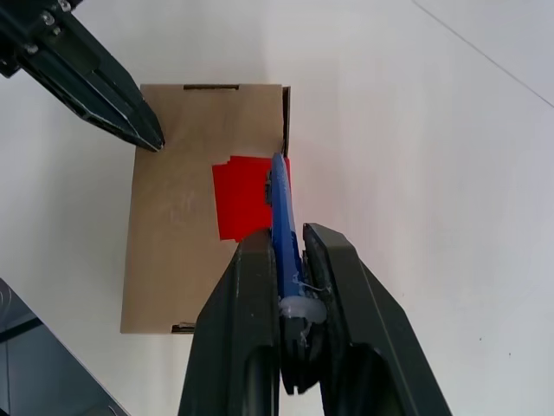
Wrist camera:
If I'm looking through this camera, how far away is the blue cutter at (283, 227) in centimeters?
about 9.0 cm

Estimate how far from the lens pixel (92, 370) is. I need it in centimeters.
about 23.1 cm

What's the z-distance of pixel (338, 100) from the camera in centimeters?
about 26.5 cm

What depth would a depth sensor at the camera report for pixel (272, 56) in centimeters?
about 27.5 cm

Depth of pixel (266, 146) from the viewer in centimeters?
about 18.3 cm

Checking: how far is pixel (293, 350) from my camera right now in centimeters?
about 6.3 cm

